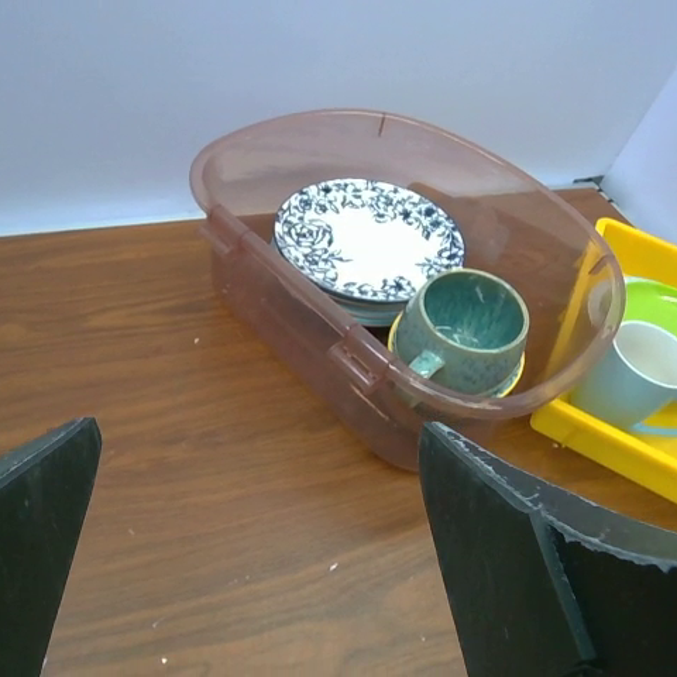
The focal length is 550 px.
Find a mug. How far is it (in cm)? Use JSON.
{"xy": [464, 323], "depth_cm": 50.6}
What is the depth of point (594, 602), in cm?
6.6
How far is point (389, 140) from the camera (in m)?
0.663
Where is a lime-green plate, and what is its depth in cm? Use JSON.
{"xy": [659, 303], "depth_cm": 67.7}
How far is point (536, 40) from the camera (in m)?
0.722
